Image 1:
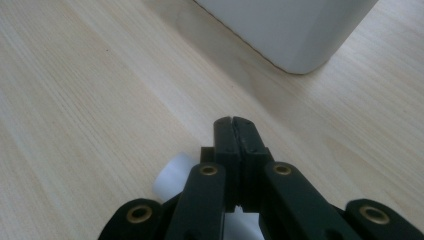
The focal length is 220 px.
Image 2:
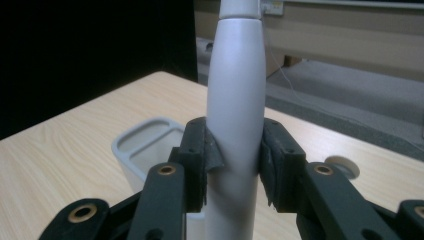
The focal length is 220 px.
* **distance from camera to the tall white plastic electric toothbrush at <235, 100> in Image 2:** 3.4 in.
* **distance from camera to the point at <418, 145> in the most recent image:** 51.7 in.
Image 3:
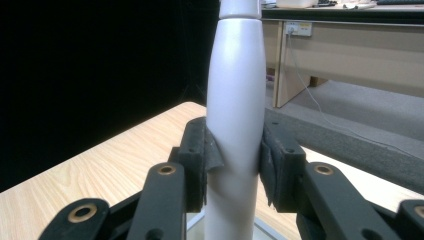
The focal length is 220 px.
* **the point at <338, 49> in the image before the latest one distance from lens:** 54.2 in.
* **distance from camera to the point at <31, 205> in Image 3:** 14.2 in.
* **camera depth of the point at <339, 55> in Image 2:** 54.7 in.
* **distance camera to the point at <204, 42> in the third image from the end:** 6.9 in.
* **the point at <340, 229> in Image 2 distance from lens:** 1.9 in.
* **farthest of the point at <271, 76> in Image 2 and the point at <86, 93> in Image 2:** The point at <271, 76> in Image 2.
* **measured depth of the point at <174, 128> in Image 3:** 20.5 in.
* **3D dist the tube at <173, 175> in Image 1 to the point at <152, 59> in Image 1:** 4.0 in.
